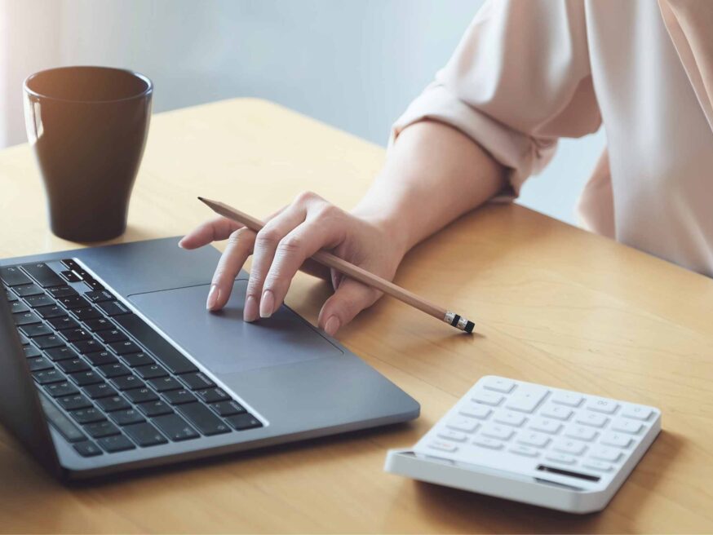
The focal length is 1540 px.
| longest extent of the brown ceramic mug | 4.3 inches |
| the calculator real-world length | 5.2 inches |
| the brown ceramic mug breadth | 2.8 inches |
